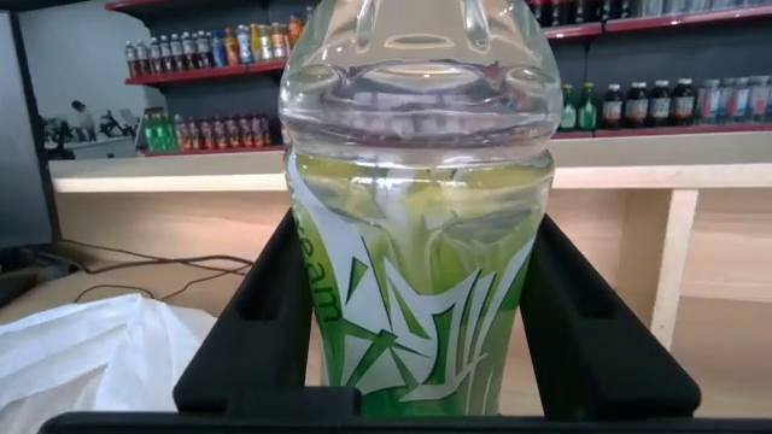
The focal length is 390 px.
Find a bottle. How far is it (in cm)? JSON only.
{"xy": [612, 100], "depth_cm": 163.7}
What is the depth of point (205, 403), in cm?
6.3
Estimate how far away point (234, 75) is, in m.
2.029
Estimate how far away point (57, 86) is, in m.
2.475
